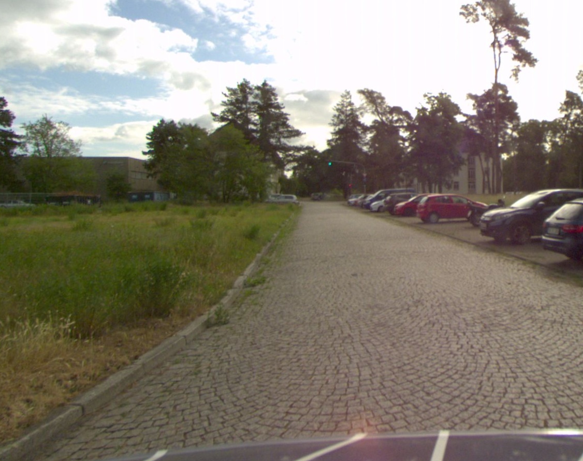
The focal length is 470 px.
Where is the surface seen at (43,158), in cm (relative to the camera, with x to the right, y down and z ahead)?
(-3487, -1124, 8679)

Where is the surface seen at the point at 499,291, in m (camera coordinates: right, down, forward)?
(3.41, 1.06, 7.27)

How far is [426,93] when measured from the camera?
7322 cm

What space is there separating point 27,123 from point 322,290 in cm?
8956

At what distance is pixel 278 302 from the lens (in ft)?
26.9

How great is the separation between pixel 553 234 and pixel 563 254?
68cm

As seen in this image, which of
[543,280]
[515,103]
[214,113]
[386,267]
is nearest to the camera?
[543,280]

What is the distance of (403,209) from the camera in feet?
99.9

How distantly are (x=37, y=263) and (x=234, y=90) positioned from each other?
75920 millimetres

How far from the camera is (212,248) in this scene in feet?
36.1

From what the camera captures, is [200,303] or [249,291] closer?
[200,303]

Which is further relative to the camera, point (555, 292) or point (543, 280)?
point (543, 280)

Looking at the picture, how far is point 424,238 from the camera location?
16.3 m

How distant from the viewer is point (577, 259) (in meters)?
8.10

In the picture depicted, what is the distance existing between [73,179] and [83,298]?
8960 centimetres

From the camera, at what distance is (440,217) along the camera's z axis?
75.3 ft

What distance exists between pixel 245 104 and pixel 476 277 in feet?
262

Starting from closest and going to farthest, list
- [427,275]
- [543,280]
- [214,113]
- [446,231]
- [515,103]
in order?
[543,280] < [427,275] < [446,231] < [515,103] < [214,113]

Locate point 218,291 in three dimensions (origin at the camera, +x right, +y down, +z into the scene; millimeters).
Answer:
(-1026, 984, 8641)

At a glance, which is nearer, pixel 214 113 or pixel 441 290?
pixel 441 290

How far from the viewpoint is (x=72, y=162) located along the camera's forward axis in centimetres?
8801

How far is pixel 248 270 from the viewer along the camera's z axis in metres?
11.3

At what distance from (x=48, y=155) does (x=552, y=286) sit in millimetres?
94465
